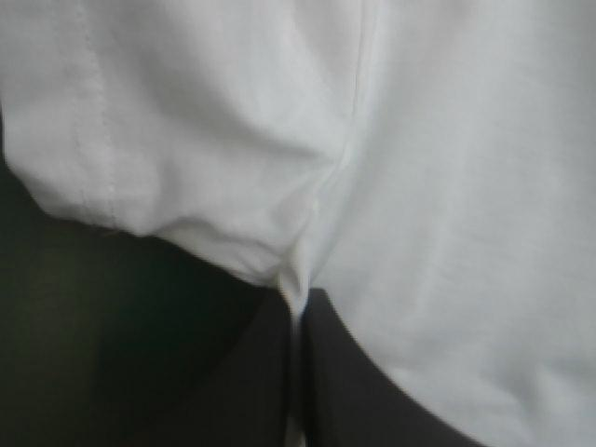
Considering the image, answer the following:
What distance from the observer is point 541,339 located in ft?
0.439

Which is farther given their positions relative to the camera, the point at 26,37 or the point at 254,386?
the point at 26,37

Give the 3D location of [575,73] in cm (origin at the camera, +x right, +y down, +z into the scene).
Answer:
(8.0, -3.6, 13.2)

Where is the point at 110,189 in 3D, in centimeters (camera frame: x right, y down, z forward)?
(-4.5, -0.3, 11.3)

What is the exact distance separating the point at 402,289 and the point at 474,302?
0.022 m

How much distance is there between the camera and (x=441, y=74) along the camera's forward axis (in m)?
0.127

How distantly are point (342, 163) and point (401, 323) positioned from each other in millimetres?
47

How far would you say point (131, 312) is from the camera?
121mm

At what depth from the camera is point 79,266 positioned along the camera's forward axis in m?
0.120

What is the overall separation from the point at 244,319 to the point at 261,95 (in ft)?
0.194

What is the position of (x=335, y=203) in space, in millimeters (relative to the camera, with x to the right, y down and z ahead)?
(11, 1, 122)

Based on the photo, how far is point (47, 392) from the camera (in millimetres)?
120

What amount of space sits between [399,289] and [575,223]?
5.5 centimetres

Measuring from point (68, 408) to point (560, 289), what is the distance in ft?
0.452

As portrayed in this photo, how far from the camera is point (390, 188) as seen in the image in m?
0.126

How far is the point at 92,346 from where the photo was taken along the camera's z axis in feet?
0.395

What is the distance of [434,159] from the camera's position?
12.8 centimetres

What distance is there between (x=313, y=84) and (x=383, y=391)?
0.075 meters

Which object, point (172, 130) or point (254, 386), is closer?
point (254, 386)

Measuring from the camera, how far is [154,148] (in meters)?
0.115
